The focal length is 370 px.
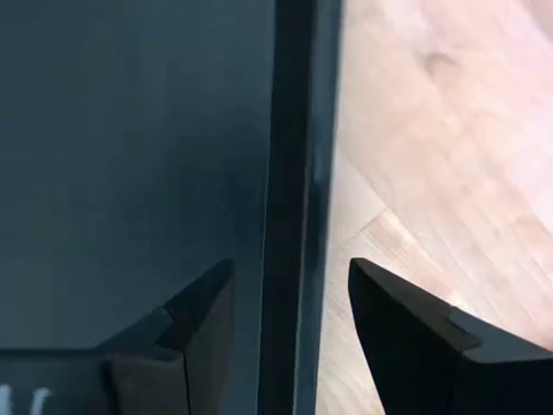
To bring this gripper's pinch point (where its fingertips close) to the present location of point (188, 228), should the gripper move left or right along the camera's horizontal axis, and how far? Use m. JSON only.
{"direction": "left", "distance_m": 0.040}

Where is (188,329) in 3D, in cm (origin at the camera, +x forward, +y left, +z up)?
(6.3, 1.5, -2.1)

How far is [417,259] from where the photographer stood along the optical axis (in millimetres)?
165

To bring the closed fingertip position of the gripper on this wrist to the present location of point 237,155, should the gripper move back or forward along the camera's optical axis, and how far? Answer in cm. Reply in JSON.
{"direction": "forward", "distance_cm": 3.8}

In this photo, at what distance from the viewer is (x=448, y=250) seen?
0.544ft

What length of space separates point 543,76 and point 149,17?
159mm

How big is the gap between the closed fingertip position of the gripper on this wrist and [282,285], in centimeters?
4.8

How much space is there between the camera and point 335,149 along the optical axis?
0.15 m

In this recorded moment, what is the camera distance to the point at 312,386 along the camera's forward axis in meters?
0.17

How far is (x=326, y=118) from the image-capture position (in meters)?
0.15

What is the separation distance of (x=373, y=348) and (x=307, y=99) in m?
0.10

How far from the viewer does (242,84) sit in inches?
5.65

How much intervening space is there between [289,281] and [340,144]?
0.06 metres

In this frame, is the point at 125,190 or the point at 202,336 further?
the point at 125,190

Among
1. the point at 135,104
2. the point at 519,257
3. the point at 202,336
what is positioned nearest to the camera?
the point at 202,336

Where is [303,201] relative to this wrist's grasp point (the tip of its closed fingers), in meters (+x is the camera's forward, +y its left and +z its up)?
(0.042, -0.007, 0.021)

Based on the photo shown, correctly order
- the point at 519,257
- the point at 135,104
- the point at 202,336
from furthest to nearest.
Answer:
the point at 519,257, the point at 135,104, the point at 202,336

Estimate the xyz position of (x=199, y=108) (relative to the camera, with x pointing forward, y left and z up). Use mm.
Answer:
(143, 30, 38)

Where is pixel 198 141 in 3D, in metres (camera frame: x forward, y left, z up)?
(0.145, 0.031, 0.026)

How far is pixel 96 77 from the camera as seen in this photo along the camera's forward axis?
0.14 meters

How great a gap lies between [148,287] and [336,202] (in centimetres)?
8.6

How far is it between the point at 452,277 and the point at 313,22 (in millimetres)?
122

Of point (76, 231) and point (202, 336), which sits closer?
point (202, 336)

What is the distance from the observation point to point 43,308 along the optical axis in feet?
0.49

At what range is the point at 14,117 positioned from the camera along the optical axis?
0.14 metres
